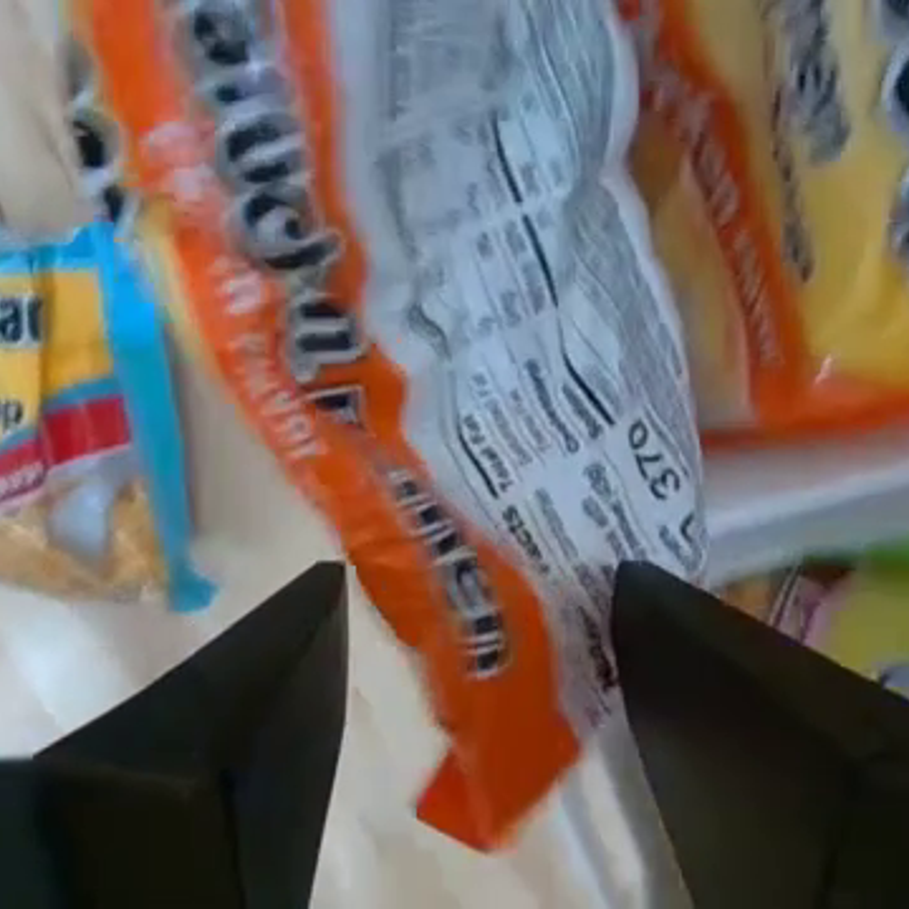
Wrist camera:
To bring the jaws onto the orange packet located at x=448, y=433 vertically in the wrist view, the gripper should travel 24 mm up.
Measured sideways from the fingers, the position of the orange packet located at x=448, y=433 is 5 mm left.
